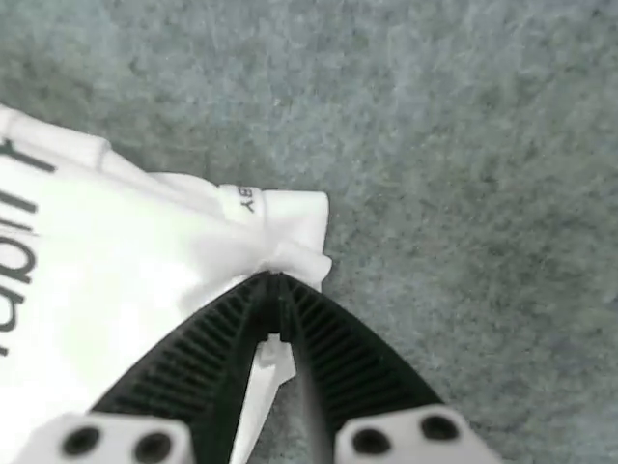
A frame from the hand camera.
How distant is the point at (x=466, y=212) from the point at (x=434, y=121)?
[A] 0.014 m
[B] 0.004 m
[C] 0.007 m
[D] 0.026 m
D
How distant is the point at (x=65, y=166) from the point at (x=353, y=171)?
[A] 0.069 m
[B] 0.049 m
[C] 0.034 m
[D] 0.098 m
A
How distant is the point at (x=393, y=69) from the point at (x=435, y=239)?
[A] 0.211 m
[B] 0.045 m
[C] 0.098 m
B
What's the camera's distance to the point at (x=353, y=171)?
[A] 0.184 m
[B] 0.111 m
[C] 0.306 m
B
i need the depth for the point at (x=65, y=166)
[A] 0.052 m
[B] 0.027 m
[C] 0.103 m
C
Please tell me the depth of the point at (x=434, y=121) as seen from the camera.
[A] 0.393 m
[B] 0.106 m
[C] 0.055 m
[D] 0.204 m
B
Does the point at (x=435, y=239) lie beyond 0.2 m of the camera?
[A] Yes
[B] No
B
